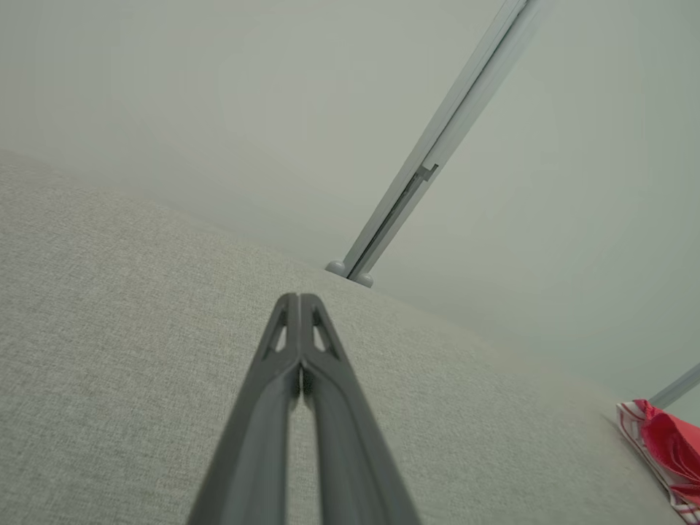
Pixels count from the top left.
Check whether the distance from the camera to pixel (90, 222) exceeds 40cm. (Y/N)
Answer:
N
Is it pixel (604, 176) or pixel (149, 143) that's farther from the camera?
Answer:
pixel (604, 176)
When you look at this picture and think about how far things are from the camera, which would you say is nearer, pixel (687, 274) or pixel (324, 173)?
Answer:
pixel (324, 173)
